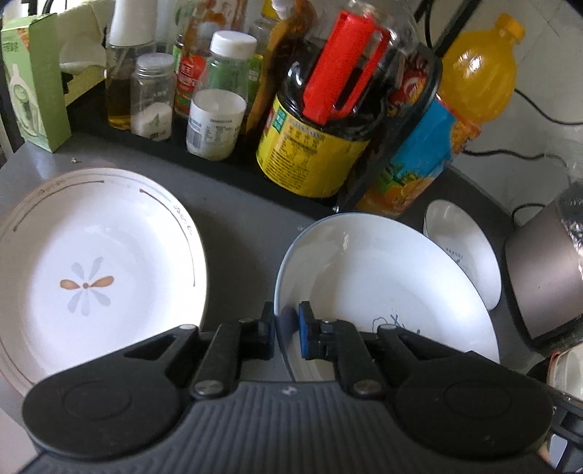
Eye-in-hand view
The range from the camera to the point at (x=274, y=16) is 0.185 metres.
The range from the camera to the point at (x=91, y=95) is 0.269 metres.
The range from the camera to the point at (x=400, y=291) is 0.208 metres.
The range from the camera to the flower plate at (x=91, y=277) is 0.176 metres.
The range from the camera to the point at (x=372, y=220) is 0.207 metres.
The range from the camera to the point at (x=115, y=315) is 0.171 metres.
